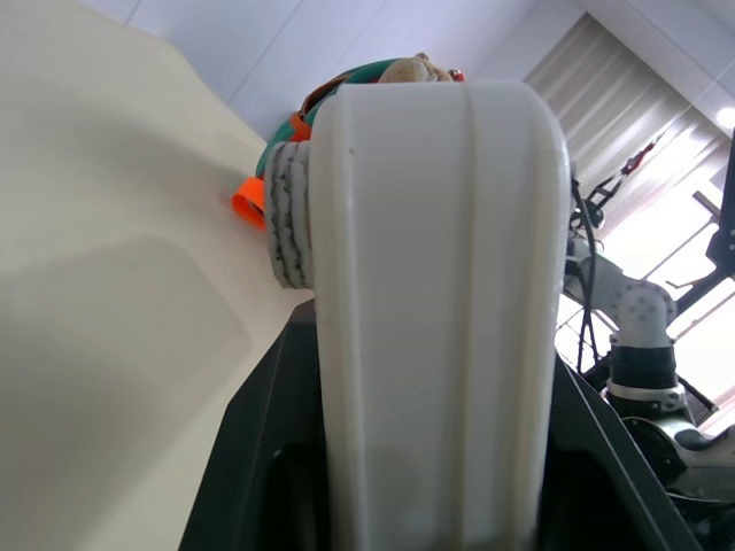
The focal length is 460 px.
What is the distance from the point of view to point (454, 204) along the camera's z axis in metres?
0.057

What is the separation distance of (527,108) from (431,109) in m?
0.013

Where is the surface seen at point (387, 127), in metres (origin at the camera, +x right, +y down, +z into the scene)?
(0.003, -0.019, 0.058)

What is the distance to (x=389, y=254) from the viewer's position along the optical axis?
0.189ft

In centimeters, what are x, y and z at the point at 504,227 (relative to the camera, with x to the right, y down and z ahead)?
(1.7, -0.6, 5.8)

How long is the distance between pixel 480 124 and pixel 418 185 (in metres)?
0.011

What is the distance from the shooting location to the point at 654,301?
420 mm

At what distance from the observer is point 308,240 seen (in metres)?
0.064

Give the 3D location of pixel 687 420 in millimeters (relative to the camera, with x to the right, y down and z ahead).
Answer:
(286, 129, 399)

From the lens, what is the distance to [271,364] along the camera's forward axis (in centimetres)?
7.1

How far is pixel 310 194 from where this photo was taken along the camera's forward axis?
6.0 centimetres

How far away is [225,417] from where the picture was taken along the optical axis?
0.063 metres

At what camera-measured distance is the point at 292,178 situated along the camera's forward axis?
64 mm

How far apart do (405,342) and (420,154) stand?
0.94 inches

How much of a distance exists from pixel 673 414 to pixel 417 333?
45.2 cm

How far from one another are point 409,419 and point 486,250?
24mm

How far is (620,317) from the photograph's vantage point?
43.0cm

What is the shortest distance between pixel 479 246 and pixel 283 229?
1.08 inches
